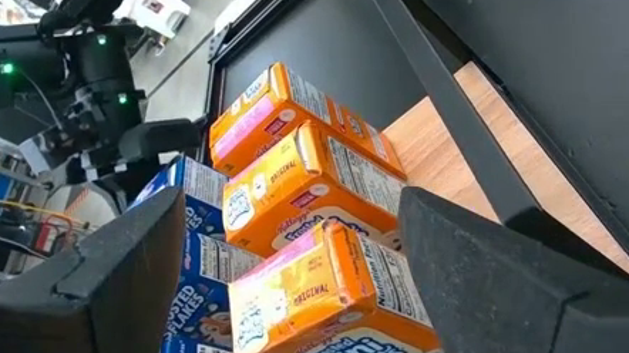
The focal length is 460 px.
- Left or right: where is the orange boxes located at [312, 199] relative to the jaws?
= right
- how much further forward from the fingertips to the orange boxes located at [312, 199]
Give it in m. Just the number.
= 0.111
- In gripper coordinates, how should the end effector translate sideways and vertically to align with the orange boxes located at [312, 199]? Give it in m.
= right: 0.020 and down: 0.060
